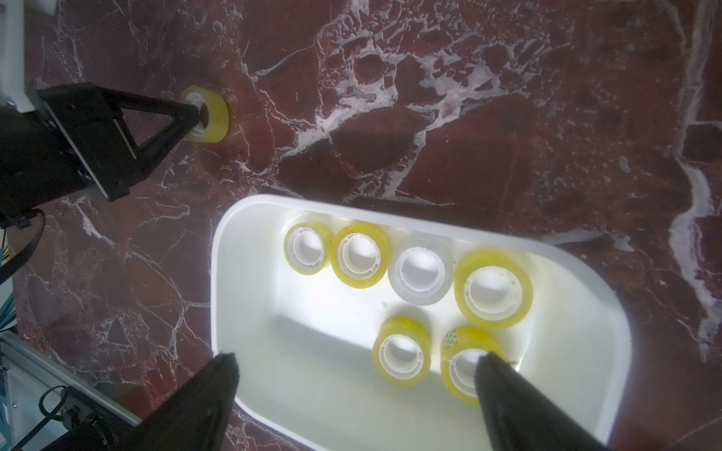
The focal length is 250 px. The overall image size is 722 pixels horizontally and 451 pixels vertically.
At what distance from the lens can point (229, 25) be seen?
0.760ft

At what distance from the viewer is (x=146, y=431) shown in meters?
0.06

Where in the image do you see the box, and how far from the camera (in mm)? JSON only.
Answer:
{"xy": [222, 250], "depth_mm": 187}

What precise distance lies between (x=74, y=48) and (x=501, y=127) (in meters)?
0.48

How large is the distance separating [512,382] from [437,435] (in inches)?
6.29

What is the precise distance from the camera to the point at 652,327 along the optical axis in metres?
0.16

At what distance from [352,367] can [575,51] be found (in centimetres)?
27.1

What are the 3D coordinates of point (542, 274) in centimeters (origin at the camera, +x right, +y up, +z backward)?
(12.7, -3.3, -17.1)

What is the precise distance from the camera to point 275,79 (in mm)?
224

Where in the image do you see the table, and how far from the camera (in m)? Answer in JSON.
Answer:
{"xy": [508, 136], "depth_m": 0.174}

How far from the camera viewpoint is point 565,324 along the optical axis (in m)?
0.16

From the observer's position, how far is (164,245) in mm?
300

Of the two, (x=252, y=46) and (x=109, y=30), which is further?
(x=109, y=30)

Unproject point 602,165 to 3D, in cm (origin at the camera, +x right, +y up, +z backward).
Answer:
(15.7, 3.3, -15.9)

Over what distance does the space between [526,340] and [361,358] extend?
0.13 m

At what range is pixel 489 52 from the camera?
170 millimetres

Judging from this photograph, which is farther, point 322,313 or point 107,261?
point 107,261

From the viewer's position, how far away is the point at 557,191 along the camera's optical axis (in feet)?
0.55

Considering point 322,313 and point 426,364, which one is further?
point 322,313
